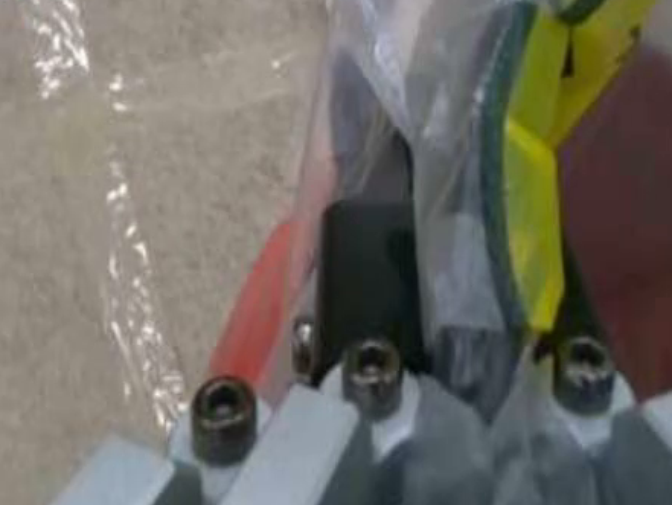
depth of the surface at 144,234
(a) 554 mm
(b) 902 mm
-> (a) 554 mm
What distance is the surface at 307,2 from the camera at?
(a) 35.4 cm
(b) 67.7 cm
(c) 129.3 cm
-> (b) 67.7 cm
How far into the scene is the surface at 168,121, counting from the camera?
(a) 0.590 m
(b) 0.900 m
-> (a) 0.590 m
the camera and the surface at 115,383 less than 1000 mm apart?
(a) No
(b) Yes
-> (b) Yes
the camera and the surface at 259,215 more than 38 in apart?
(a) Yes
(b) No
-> (b) No
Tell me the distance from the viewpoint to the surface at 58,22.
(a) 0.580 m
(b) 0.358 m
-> (a) 0.580 m
